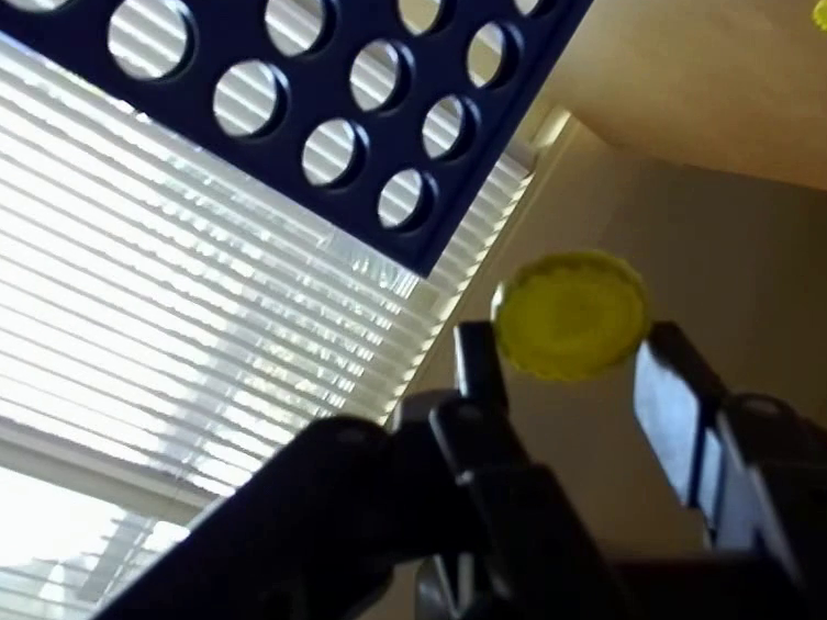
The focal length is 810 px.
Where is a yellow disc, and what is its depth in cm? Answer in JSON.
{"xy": [572, 314], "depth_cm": 15.4}
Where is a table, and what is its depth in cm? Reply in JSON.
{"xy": [739, 69], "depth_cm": 59.4}
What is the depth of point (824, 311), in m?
1.08
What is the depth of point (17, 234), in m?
0.78
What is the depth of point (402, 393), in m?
1.02
